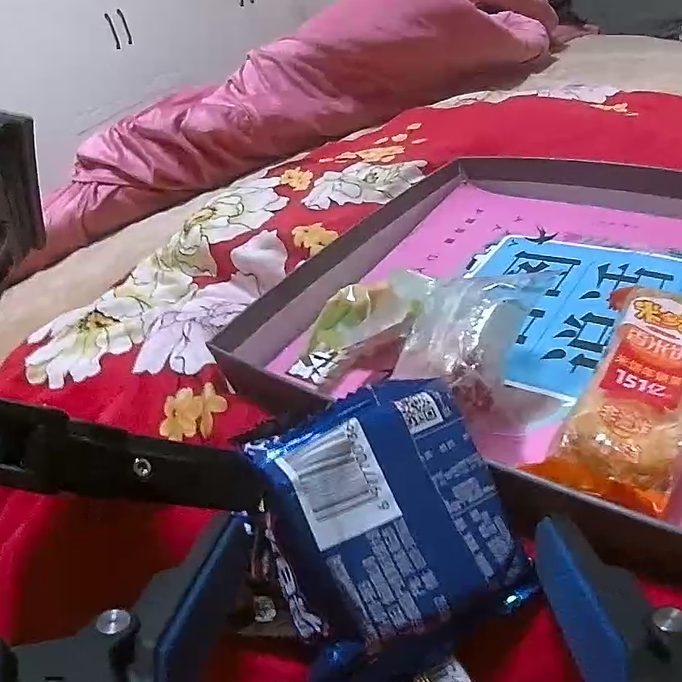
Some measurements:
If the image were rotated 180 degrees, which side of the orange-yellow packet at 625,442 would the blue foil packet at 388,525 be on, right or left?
Right.
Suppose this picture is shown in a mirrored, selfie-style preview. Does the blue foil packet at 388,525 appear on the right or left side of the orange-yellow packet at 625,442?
Right.
